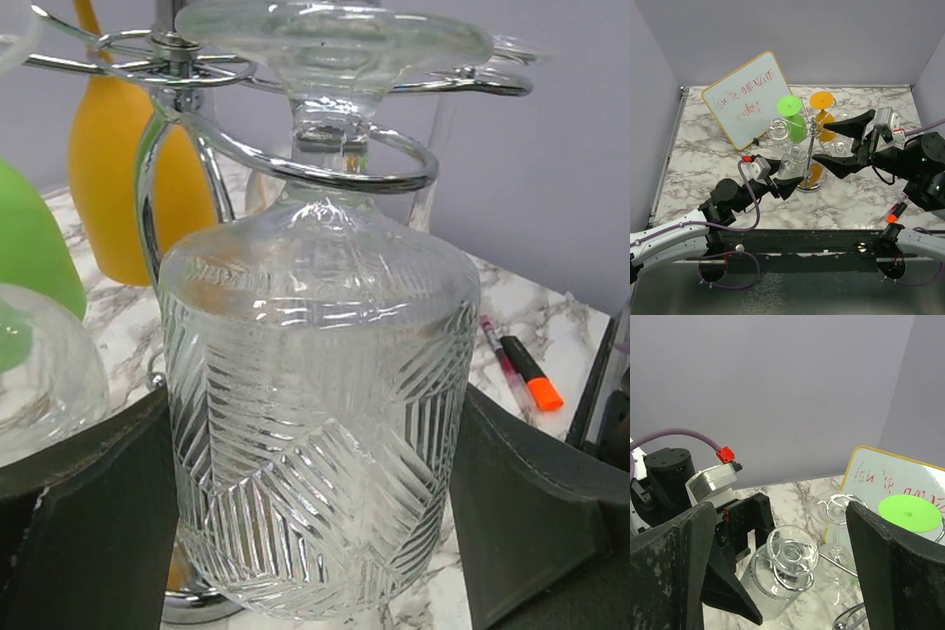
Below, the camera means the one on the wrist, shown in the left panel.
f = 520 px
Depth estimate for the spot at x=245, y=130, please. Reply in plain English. Close to 92.8 centimetres.
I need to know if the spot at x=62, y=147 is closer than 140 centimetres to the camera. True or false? True
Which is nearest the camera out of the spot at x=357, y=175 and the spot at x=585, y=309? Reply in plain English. The spot at x=357, y=175 is in front.
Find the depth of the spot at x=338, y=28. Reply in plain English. 7.1 centimetres or so.
